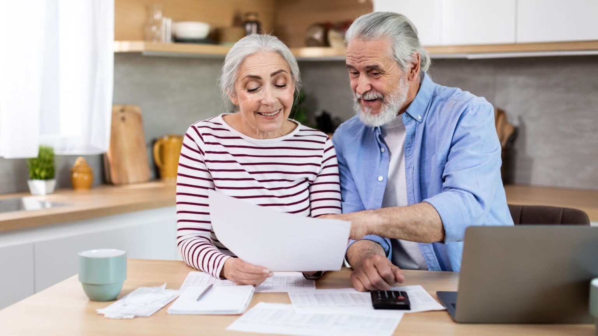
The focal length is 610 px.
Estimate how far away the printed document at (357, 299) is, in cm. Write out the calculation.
Edge pixels: (289, 298), (435, 298)
Real size: about 30.0 cm
Size in pixels = 435 - 289 = 146 px
Distance = focal length * real size / size in pixels = 610 * 30.0 / 146 = 125.3 cm
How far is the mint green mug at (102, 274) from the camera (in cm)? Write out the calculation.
Edge pixels: (102, 248), (102, 301)
Real size: about 10.8 cm
Size in pixels = 301 - 248 = 53 px
Distance = focal length * real size / size in pixels = 610 * 10.8 / 53 = 124.3 cm
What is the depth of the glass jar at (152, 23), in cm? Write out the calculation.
Edge pixels: (152, 4), (152, 42)
Real size: about 19.1 cm
Size in pixels = 42 - 4 = 38 px
Distance = focal length * real size / size in pixels = 610 * 19.1 / 38 = 306.6 cm
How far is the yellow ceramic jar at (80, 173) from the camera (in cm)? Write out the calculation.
Edge pixels: (82, 156), (82, 190)
Real size: about 15.7 cm
Size in pixels = 190 - 156 = 34 px
Distance = focal length * real size / size in pixels = 610 * 15.7 / 34 = 281.7 cm
